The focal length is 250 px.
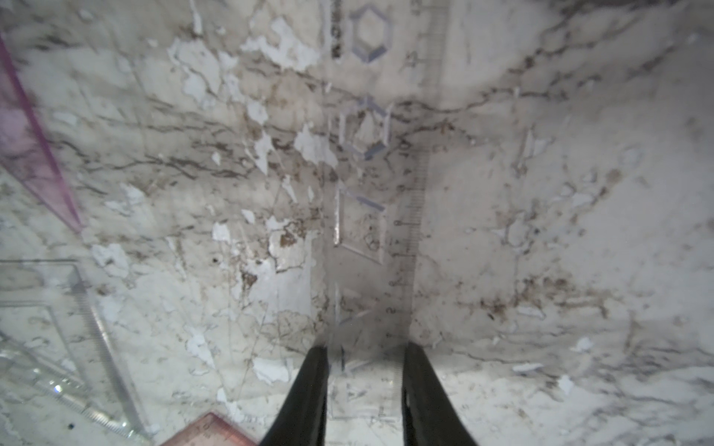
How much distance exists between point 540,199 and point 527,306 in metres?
0.038

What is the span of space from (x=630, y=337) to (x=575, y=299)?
0.031 meters

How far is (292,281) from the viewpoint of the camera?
0.280ft

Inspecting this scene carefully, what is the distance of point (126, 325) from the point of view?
0.090 m

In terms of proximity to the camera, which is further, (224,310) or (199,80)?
(224,310)

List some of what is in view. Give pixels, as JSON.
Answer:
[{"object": "clear straight ruler", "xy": [370, 239]}]

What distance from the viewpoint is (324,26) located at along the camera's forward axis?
0.062m

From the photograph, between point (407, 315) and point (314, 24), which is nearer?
point (314, 24)

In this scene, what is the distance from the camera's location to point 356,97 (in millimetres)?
67

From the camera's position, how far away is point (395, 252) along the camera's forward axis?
0.082 meters

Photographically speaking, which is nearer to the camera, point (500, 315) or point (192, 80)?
point (192, 80)

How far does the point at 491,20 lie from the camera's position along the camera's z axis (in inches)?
2.43

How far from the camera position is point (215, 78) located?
0.065m

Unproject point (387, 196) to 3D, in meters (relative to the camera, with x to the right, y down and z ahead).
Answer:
(0.009, -0.007, 0.076)

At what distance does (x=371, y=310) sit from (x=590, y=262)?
7.6cm

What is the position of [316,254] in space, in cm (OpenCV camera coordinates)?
(-1.4, 1.0, 8.2)

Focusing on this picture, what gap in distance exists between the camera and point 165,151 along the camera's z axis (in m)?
0.071

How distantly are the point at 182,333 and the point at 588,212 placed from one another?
144mm
